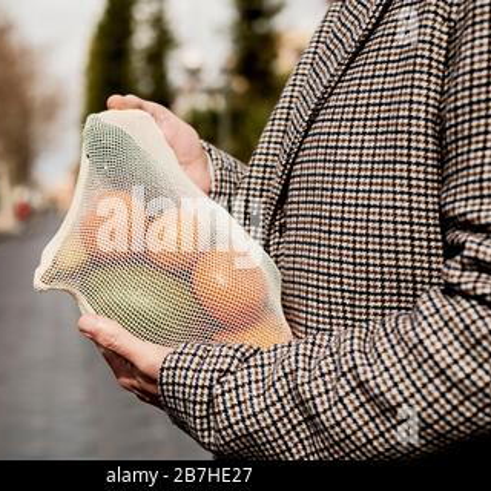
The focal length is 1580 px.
Distance, the mesh bag seen at (157, 246) to the orange fruit seen at (258, 333) (cm)? Roughly is fine. Don't use digits.
Answer: thirteen centimetres
What distance is the mesh bag seen at (157, 246) from the camera at (cm)? Roughly is fine. Don't use digits.
Answer: one hundred fifty-three centimetres
distance from pixel (373, 3) to pixel (151, 180) (cm)? Roughly is fine. Don't use digits.
Answer: twenty-eight centimetres
closest to cam between pixel (481, 273) and pixel (373, 3)?
Answer: pixel (481, 273)
What's the z-distance of the orange fruit seen at (258, 333) from the camera (cm)? Roughly is fine. Don't use digits.
Answer: one hundred fifty-three centimetres
